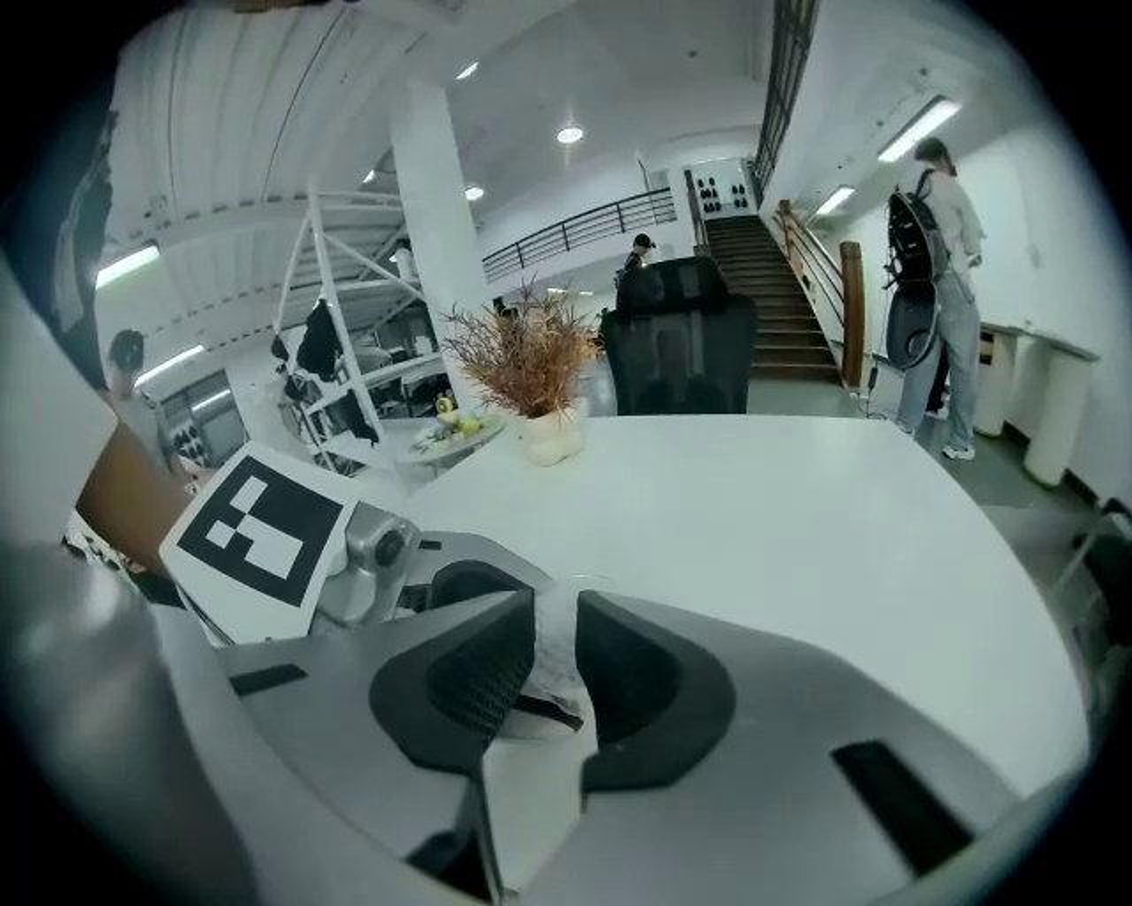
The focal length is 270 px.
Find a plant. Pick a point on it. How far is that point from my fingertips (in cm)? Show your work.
Where the fingertips would meet: pixel (545, 583), depth ≈ 10.7 cm
Plant: pixel (524, 354), depth ≈ 31.1 cm
Ahead = object depth - fingertip depth = 31.1 - 10.7 = 20.4 cm
Right of the fingertips ≈ -3.9 cm
Down from the fingertips ≈ -17.8 cm
Total distance = √(ahead² + right² + down²) = √(20.4² + (-3.9)² + (-17.8)²) = 27.4 cm
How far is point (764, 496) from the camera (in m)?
0.252
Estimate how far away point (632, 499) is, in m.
0.303
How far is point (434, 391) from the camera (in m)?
3.301
